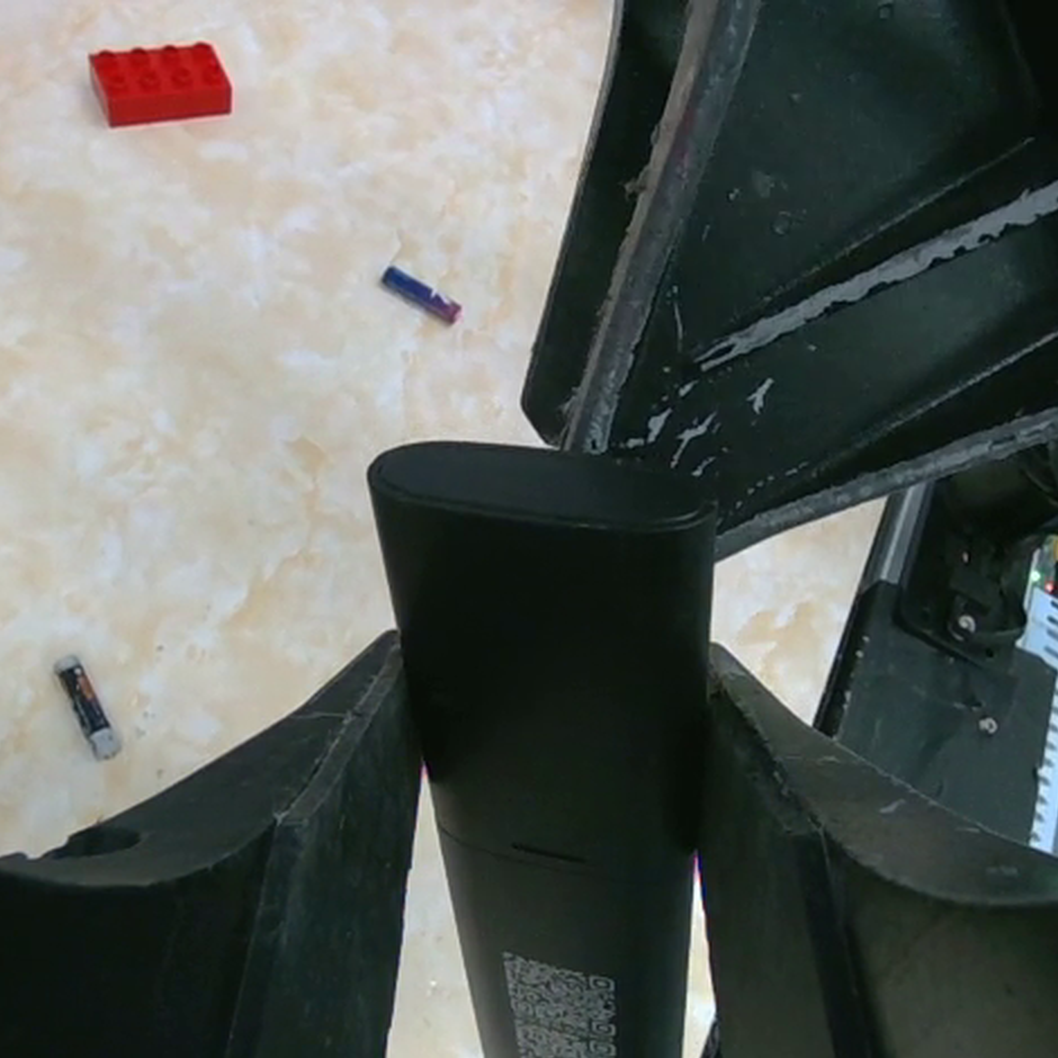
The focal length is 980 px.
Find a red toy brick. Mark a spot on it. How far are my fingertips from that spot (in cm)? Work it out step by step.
Where the fingertips would meet: at (551, 667), depth ≈ 14.9 cm
Red toy brick: at (160, 84), depth ≈ 49.9 cm
Forward = object depth − fingertip depth = 49.9 − 14.9 = 35.0 cm
Right of the fingertips ≈ -20.2 cm
Down from the fingertips ≈ -25.5 cm
Straight-line distance = √(forward² + right² + down²) = √(35.0² + (-20.2)² + (-25.5)²) = 47.8 cm
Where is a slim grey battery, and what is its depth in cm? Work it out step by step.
Position in the image: (68, 669)
Edges: (63, 657), (111, 757)
Size in pixels = √((111 − 63)² + (757 − 657)²) = 111 px
Actual size ≈ 4.4 cm
Depth = focal length × actual size ÷ size in pixels = 980 × 4.4 ÷ 111 = 38.8 cm
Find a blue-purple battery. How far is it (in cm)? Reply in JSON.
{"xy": [399, 282], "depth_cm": 50.9}
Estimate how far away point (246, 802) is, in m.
0.086
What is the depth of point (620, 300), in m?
0.110
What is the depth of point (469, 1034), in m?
0.376
